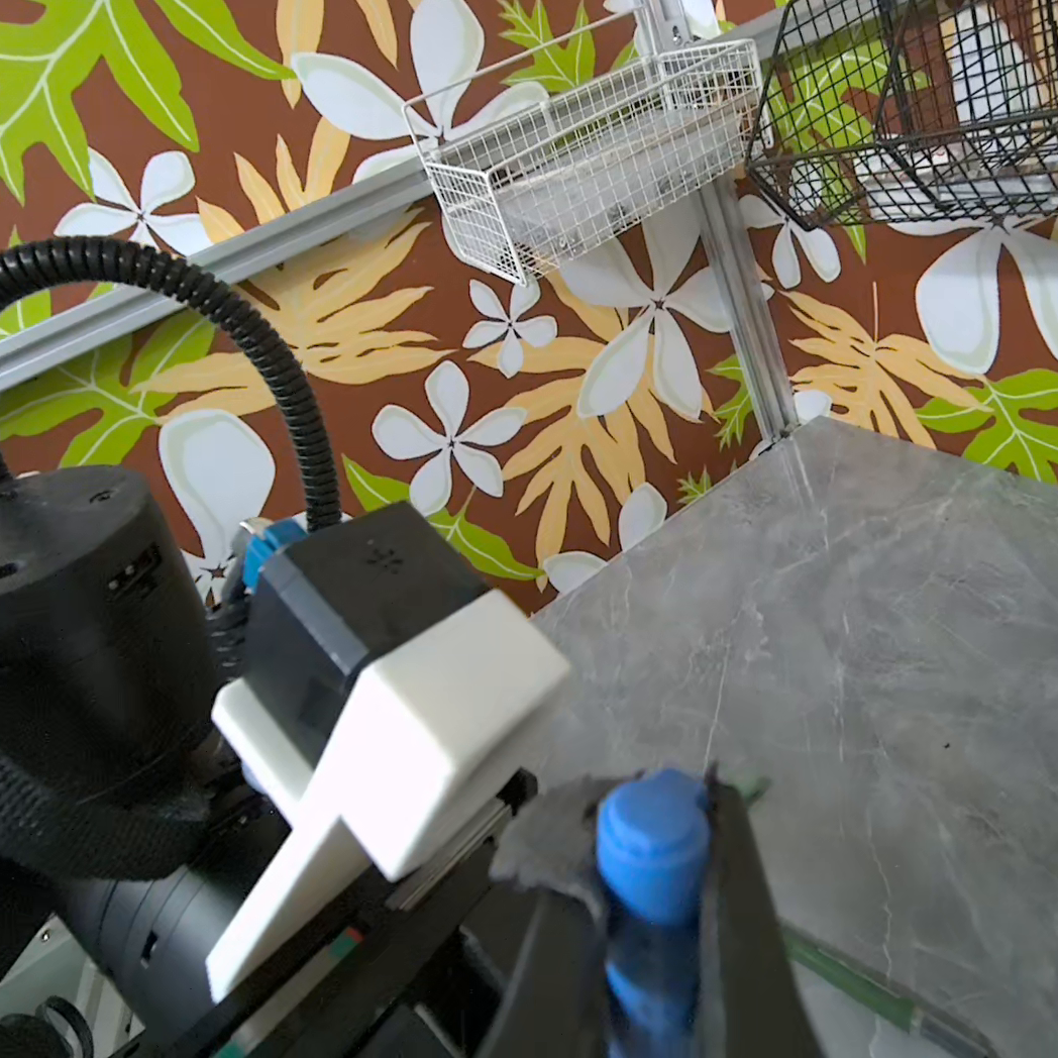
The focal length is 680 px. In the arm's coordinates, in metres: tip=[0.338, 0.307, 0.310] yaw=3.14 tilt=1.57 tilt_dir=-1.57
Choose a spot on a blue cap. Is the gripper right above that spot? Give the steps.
Blue cap: at (654, 833)
Going straight down, the gripper lands at: (621, 838)
Gap right in the image ≈ 0.012 m
Gap up in the image ≈ -0.017 m
Image right, in the arm's axes = (cos(yaw), sin(yaw)) = (cos(3.14), sin(3.14)) = (-1.000, 0.002)
Image up, in the arm's axes = (-sin(yaw), cos(yaw)) = (-0.002, -1.000)
Move = gap right × image right + gap up × image up = 0.012 × (-1.000, 0.002) + (-0.017) × (-0.002, -1.000) = (-0.012, 0.017) m
Target = tip + move = (0.338, 0.307) + (-0.012, 0.017) = (0.326, 0.324) m
Length of the move = √((-0.012)² + 0.017²) = 0.021 m
Lined up (within 0.02 m)? 0.021 ≥ 0.02, so no
